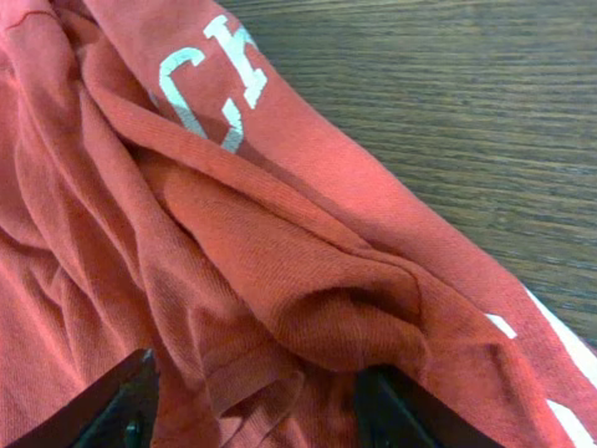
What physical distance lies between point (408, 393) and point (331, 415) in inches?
1.22

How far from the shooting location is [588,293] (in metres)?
0.11

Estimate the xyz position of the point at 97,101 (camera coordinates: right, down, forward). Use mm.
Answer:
(-64, -39, 122)

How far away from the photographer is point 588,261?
0.11 metres

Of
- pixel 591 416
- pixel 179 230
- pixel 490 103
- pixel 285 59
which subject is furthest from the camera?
pixel 285 59

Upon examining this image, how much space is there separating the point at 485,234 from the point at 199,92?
9.2 centimetres

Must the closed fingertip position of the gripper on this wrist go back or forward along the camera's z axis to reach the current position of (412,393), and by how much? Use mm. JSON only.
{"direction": "back", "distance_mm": 22}

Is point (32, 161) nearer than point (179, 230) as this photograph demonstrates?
No

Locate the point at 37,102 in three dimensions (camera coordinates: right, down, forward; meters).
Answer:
(-0.087, -0.041, 0.125)

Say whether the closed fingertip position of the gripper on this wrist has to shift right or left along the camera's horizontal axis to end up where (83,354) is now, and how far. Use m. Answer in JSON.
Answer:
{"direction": "left", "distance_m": 0.053}

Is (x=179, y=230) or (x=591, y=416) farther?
(x=179, y=230)

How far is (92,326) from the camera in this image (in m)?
0.12

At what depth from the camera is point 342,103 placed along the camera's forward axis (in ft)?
0.46

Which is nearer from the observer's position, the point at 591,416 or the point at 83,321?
the point at 591,416

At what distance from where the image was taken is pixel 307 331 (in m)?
0.09

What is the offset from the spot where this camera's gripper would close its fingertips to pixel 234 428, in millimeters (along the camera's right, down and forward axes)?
(-6, 17, 6)

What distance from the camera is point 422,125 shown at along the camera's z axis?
131 mm

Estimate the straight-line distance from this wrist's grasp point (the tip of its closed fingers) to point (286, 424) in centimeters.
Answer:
1.6

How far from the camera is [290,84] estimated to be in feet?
0.48

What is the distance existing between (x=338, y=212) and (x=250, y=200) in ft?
0.07

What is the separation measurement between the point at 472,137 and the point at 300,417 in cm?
9.3

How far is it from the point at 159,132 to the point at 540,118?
11.0 cm

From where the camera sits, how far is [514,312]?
0.09m

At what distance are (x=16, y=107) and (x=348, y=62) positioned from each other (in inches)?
4.90

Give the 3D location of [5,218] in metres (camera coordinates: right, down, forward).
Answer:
(-0.102, -0.002, 0.130)

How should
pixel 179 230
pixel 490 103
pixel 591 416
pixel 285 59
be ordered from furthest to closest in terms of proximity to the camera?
pixel 285 59
pixel 490 103
pixel 179 230
pixel 591 416

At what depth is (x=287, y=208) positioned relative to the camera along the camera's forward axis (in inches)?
3.94
